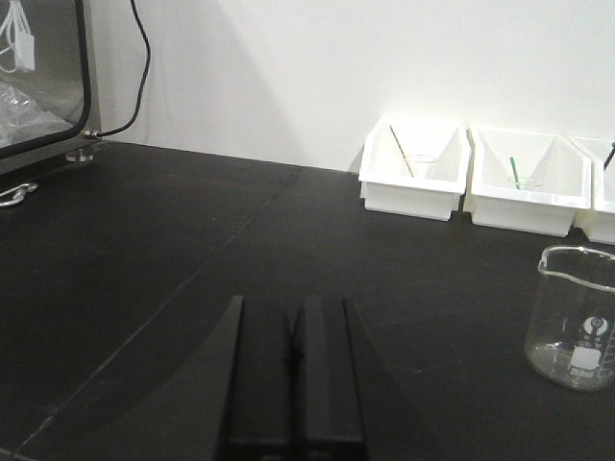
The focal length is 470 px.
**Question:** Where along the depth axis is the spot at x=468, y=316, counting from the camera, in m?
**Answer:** 0.478

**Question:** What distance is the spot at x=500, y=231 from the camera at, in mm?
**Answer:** 688

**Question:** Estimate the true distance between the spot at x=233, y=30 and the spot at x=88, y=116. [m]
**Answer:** 0.318

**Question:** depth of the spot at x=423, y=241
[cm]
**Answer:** 63.2

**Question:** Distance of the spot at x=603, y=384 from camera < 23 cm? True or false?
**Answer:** False

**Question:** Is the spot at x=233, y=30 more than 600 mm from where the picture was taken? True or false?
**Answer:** True

